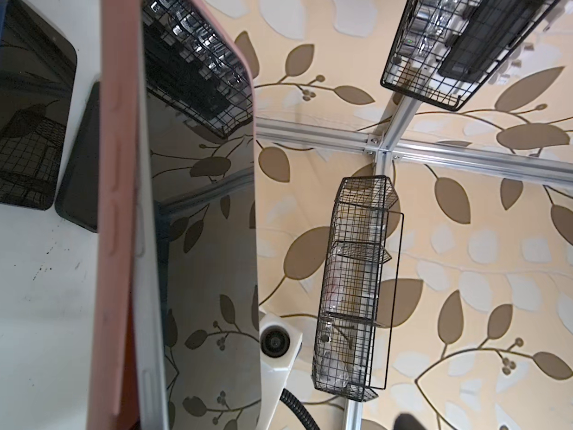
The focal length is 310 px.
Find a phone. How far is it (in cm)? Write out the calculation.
Location: (31, 66)
Endpoints: (9, 204), (39, 16)
Size in the image = √((39 - 9)² + (204 - 16)²) = 190 px
Physical size ≈ 14.9 cm
Depth = focal length × physical size / size in the image = 310 × 14.9 / 190 = 24.3 cm
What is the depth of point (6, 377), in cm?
28.6
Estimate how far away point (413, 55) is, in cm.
29.8
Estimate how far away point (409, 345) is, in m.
0.662
